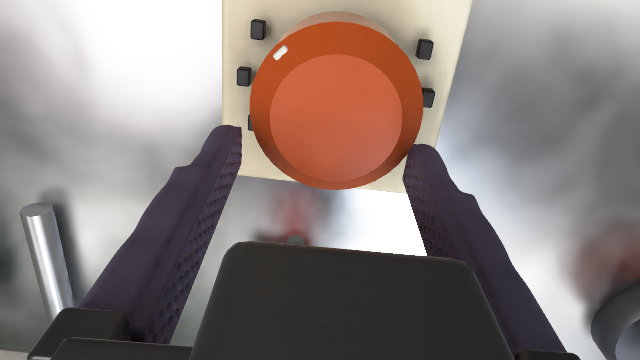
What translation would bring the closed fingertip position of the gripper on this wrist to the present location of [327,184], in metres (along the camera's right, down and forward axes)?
(0.001, 0.013, -0.005)

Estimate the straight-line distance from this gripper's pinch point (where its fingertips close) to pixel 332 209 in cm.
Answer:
7.3

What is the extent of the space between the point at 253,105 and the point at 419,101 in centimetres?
6.2

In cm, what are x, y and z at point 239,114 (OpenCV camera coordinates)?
(-4.0, -3.3, 20.4)

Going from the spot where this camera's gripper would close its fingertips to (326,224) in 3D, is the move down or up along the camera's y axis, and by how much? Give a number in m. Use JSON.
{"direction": "down", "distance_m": 0.037}

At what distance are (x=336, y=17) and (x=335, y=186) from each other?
6.5cm

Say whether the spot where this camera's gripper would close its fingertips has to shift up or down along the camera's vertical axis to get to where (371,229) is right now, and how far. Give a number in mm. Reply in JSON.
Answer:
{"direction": "down", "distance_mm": 40}

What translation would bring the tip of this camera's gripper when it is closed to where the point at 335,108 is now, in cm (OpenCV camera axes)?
(0.4, -1.4, -2.3)

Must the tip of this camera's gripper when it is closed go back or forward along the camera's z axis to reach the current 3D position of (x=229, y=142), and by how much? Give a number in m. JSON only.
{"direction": "back", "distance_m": 0.020}

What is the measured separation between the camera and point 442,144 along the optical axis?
8.49 inches

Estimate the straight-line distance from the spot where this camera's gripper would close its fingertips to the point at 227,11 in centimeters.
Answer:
7.8

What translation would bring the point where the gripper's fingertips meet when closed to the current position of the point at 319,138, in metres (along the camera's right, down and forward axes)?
(-0.002, -0.004, -0.018)

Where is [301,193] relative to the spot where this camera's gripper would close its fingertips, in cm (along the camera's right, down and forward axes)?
(-1.2, 1.9, 6.4)

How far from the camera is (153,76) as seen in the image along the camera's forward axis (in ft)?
0.67

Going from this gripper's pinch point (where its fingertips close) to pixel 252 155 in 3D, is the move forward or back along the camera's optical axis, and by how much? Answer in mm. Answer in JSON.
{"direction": "forward", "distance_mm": 45}

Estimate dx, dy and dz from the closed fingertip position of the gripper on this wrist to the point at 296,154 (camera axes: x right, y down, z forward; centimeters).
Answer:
(-1.1, 0.1, -1.5)

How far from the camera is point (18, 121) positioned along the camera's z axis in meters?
0.22

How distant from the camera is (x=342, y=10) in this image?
0.592 ft

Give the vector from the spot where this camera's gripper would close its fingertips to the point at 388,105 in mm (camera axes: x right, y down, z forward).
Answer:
(22, -15, -24)

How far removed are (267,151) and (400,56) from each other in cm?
6.1
